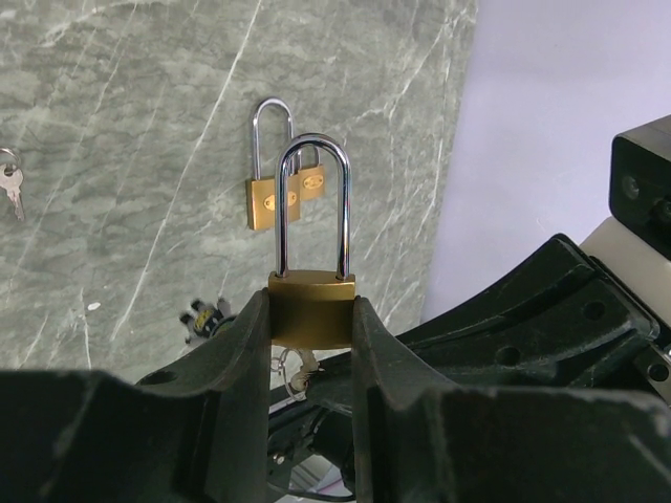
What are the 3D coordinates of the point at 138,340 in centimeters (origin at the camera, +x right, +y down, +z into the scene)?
(-15.6, 6.9, 32.7)

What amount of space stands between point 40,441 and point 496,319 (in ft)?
0.525

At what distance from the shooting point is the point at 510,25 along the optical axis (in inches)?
24.16

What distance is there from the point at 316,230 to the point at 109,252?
215 mm

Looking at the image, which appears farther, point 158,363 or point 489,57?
point 489,57

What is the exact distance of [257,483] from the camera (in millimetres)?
95

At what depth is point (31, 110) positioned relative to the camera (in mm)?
240

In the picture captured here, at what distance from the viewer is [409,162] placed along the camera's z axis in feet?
1.834

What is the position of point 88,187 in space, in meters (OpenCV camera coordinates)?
(-0.165, -0.045, 0.273)

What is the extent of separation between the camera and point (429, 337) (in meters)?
0.168

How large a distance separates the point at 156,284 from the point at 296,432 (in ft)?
0.899

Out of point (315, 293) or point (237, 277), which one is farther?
point (237, 277)

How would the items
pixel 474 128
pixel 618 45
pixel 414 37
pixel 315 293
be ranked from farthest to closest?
pixel 474 128 → pixel 618 45 → pixel 414 37 → pixel 315 293

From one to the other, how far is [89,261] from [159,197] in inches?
2.64

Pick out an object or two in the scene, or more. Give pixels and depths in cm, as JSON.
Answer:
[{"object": "brass padlock", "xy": [311, 304], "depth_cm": 13.8}, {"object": "steel shackle", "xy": [344, 199], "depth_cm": 13.0}]

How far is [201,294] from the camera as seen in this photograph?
1.185 feet

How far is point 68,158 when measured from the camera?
0.852ft

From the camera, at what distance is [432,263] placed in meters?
0.734
